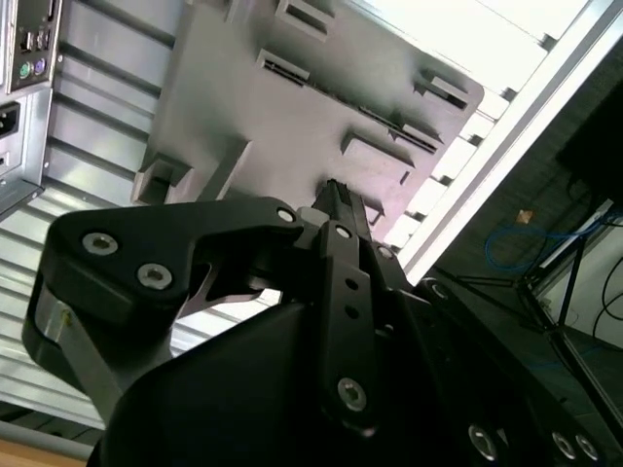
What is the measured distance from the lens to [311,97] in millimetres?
287

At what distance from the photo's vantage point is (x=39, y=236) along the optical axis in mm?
373

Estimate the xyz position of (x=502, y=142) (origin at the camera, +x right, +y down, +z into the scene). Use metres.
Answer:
(0.155, -0.071, 0.308)

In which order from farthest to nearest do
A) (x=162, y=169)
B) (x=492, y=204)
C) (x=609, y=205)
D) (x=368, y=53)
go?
(x=492, y=204) > (x=609, y=205) > (x=162, y=169) > (x=368, y=53)

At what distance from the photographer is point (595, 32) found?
26.3 cm

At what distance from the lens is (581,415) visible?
185.4 centimetres

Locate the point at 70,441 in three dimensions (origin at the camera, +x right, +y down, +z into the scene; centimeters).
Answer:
(-54.8, 48.2, 87.0)

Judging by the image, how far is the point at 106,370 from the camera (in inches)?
2.68

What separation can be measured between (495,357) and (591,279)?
141.3 cm

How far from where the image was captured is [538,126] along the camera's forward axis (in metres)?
0.299

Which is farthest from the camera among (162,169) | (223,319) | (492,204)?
(492,204)

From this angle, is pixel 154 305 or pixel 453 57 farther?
pixel 453 57

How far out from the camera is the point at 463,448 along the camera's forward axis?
63 millimetres

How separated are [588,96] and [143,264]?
4.316 ft

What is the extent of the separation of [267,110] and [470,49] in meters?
0.153

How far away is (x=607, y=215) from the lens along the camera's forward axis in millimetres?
1002

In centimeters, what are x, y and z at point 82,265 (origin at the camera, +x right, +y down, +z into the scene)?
(-4.2, 0.6, 7.0)

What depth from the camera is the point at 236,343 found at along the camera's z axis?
0.241 feet

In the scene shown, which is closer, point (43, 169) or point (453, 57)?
point (453, 57)

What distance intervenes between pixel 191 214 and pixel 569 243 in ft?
3.920

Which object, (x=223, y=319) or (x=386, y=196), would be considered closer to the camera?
(x=386, y=196)

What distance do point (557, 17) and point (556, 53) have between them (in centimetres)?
2.4

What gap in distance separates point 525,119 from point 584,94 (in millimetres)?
998
